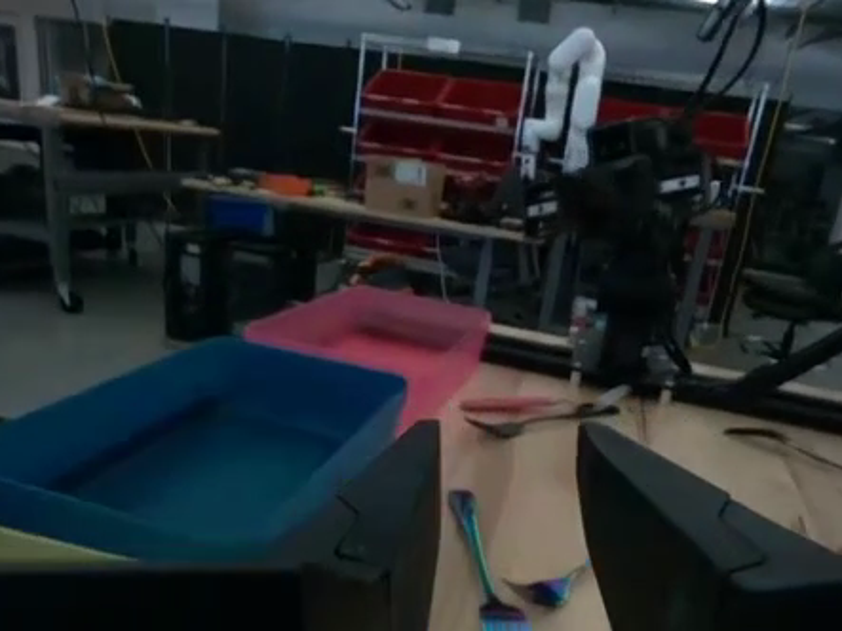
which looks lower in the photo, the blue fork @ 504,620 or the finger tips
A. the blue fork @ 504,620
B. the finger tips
A. the blue fork @ 504,620
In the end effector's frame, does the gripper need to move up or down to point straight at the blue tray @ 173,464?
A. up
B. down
B. down
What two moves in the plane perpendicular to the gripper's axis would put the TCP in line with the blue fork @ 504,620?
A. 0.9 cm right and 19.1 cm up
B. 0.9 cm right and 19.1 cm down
B. 0.9 cm right and 19.1 cm down
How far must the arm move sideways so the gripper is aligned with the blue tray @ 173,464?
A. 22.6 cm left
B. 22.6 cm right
A. 22.6 cm left
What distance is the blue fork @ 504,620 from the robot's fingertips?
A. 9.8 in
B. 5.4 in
A. 9.8 in
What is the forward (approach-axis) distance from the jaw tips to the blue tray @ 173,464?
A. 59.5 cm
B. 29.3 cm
B. 29.3 cm
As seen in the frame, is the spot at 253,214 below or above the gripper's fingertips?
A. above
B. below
A. above
